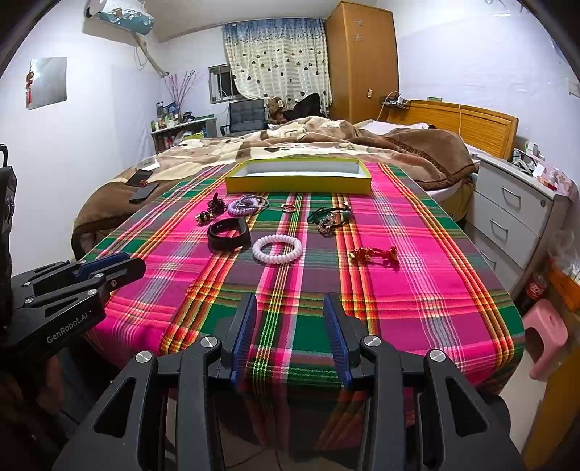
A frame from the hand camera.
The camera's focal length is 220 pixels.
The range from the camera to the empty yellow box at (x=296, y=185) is 401 millimeters.
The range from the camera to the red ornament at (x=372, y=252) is 237 millimeters.
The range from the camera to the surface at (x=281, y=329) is 166 millimeters.
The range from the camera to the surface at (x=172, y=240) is 290 millimeters.
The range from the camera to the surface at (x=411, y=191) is 402 millimeters.
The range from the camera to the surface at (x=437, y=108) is 1165 millimeters.
